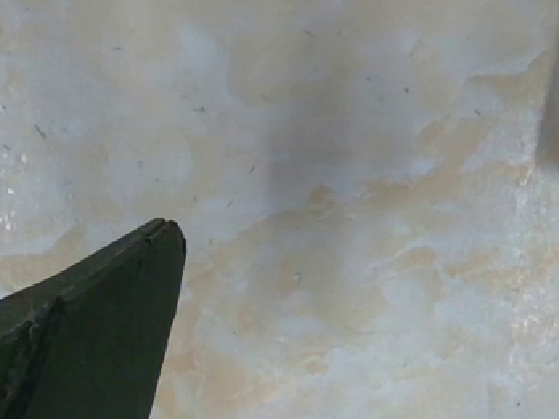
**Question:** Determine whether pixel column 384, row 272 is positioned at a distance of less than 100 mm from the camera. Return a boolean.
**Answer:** False

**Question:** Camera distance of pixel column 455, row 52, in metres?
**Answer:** 0.20 m

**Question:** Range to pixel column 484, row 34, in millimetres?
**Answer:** 198 mm

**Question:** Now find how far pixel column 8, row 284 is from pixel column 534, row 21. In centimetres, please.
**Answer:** 17 cm

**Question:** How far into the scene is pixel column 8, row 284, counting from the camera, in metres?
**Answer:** 0.21 m

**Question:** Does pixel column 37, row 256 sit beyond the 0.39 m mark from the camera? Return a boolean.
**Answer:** False

